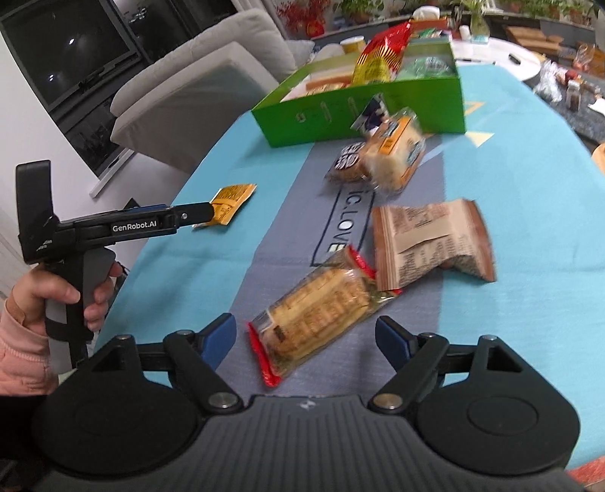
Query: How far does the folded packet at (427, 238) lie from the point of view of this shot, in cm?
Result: ~17.6 cm
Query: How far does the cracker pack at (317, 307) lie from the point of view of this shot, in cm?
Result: ~17.9 cm
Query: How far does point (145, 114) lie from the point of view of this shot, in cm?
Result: ~59.2 cm
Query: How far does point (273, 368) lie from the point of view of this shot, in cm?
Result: ~17.4 cm
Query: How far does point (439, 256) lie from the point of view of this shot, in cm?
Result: ~16.4 cm
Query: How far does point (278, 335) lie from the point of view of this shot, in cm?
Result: ~18.2 cm
